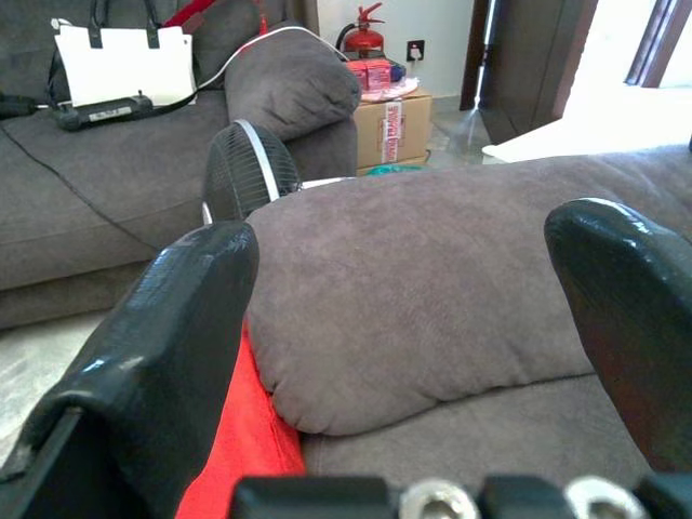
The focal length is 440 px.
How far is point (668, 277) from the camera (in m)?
0.07
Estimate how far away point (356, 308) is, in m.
0.42
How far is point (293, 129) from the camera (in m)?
0.88
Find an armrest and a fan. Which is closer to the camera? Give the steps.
Armrest: pixel (289, 85), depth ≈ 88.1 cm
Fan: pixel (251, 168), depth ≈ 65.6 cm
Compare the depths: 65.6 < 88.1
Closer: fan
